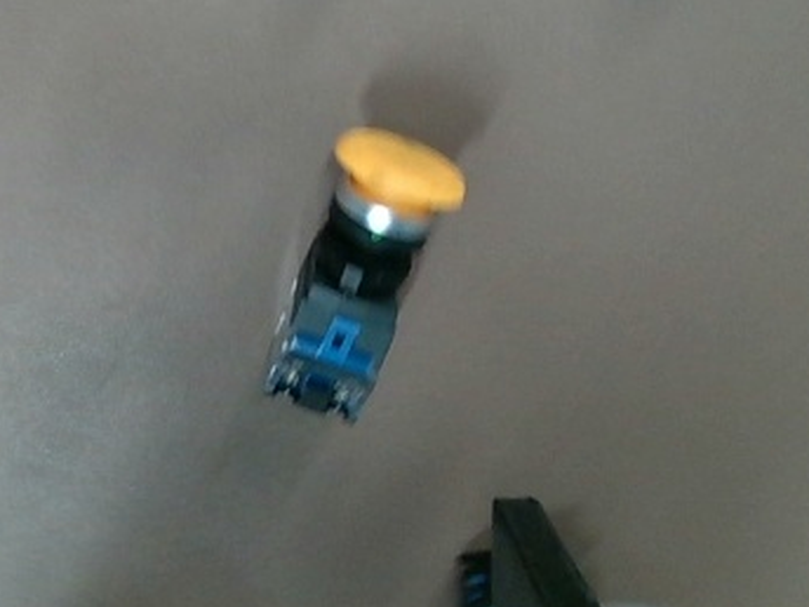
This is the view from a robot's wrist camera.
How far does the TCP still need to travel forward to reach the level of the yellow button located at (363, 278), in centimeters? Close to 9.6 cm.
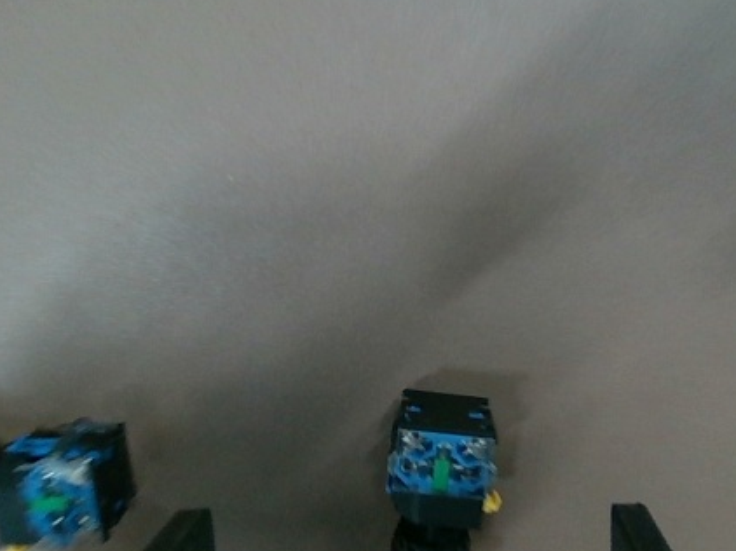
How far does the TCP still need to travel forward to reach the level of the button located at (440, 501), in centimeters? Close to 6.5 cm.
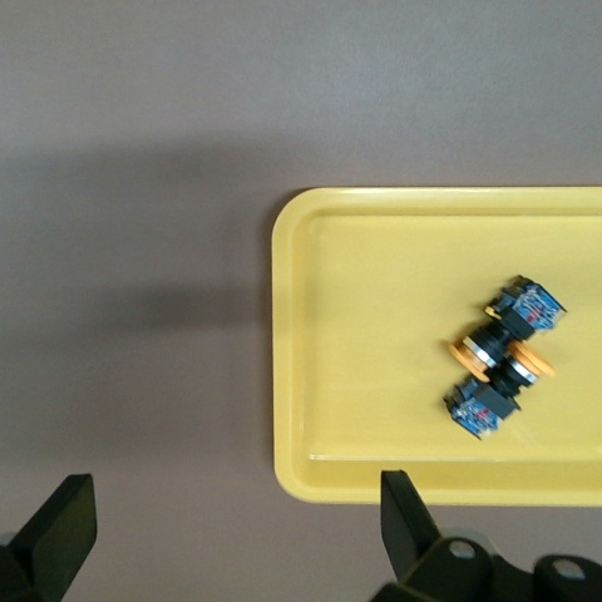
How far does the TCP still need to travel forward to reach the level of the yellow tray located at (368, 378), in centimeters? Close to 23.7 cm.
